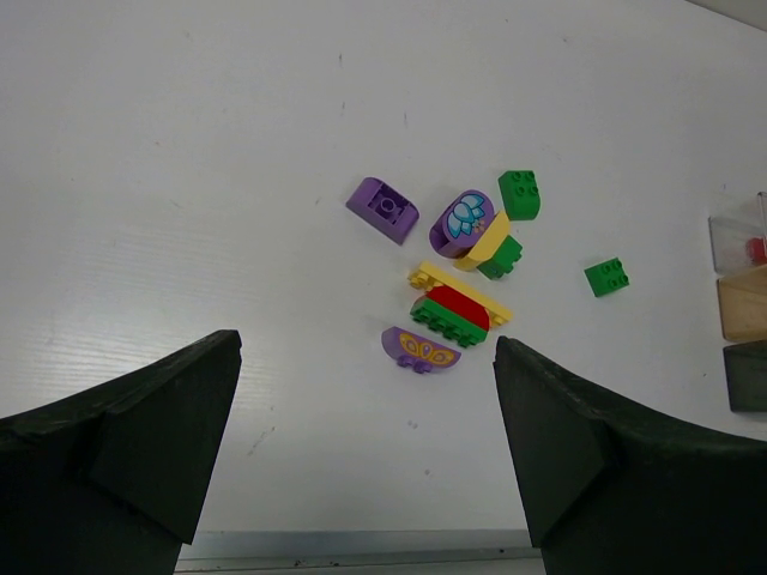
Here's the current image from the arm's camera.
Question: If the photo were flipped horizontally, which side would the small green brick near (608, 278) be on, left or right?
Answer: left

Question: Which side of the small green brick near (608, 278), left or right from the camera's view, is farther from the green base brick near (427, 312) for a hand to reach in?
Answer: right

